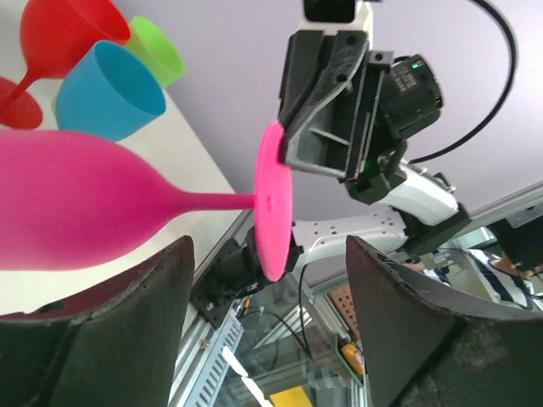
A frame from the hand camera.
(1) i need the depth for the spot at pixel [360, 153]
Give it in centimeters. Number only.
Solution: 23.8
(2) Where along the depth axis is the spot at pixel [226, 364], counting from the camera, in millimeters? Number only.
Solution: 486
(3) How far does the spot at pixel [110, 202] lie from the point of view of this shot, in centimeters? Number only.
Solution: 15.2
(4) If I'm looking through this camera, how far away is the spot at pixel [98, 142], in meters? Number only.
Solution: 0.162
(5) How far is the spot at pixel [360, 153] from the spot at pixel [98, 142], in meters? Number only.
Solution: 0.167
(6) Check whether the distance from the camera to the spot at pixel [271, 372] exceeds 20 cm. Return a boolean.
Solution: True
